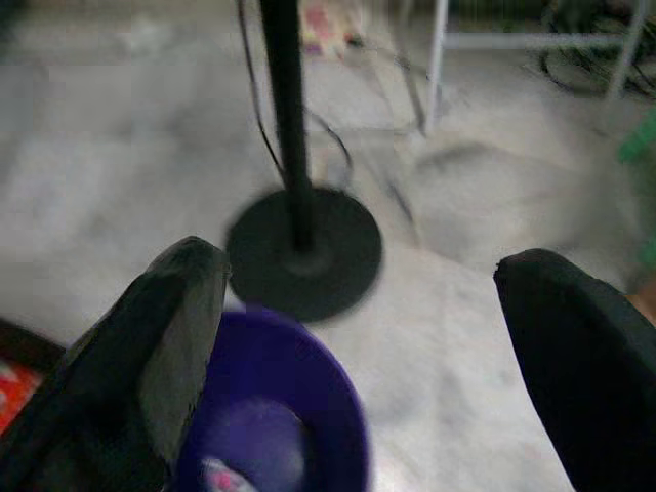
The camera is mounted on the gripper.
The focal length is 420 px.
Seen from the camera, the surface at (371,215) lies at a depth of 0.781 metres.
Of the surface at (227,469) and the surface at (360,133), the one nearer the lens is the surface at (227,469).
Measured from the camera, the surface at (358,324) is 0.702 metres away.
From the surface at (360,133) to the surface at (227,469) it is 0.666 metres.
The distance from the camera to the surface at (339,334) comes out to 0.694 metres.
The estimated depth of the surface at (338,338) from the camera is 0.692 metres.
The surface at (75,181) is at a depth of 0.837 metres.
